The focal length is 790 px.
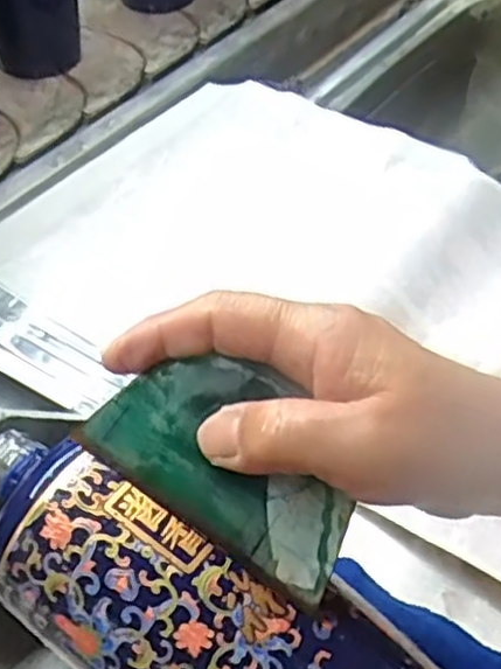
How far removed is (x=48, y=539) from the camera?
25.0 centimetres

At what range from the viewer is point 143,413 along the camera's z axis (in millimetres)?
263

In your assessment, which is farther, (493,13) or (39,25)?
(493,13)

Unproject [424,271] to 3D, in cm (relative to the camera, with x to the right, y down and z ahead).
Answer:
(11.3, -3.8, 53.1)

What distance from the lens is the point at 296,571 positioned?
24.4 centimetres

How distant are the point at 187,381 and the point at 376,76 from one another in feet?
1.966

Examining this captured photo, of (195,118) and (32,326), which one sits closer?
(32,326)

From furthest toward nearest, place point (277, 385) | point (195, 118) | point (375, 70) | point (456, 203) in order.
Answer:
point (375, 70) > point (195, 118) > point (456, 203) > point (277, 385)

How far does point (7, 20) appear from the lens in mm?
708

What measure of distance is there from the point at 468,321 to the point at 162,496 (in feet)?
1.053

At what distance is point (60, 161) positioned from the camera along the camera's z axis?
0.622 meters

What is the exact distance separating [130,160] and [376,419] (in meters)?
0.470

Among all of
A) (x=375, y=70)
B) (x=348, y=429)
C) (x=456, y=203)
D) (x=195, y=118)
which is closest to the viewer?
(x=348, y=429)

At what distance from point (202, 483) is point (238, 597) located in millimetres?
39

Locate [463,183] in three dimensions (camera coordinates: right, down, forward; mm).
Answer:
(151, -103, 591)

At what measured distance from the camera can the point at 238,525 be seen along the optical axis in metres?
0.250

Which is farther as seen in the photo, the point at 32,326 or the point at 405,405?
the point at 32,326

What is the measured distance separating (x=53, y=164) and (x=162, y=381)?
0.400 meters

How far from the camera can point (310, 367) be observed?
9.62 inches

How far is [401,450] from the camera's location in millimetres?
227

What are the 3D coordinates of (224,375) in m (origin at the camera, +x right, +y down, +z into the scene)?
(-0.009, 0.014, 0.262)

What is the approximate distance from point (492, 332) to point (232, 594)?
0.332 metres

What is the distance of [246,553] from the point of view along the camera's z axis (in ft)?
0.814
